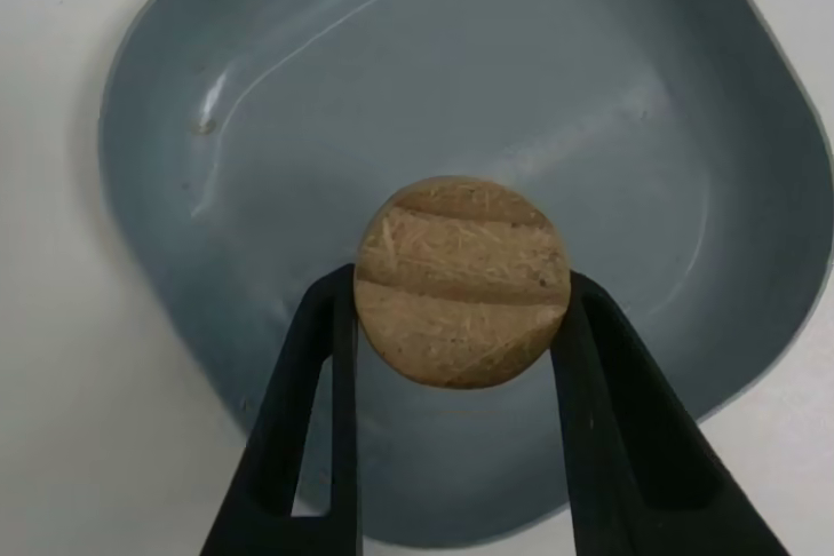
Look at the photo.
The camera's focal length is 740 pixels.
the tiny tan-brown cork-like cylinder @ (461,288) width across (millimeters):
34
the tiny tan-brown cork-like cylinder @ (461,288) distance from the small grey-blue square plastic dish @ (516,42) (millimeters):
88
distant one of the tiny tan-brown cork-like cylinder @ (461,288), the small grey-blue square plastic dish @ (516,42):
small grey-blue square plastic dish
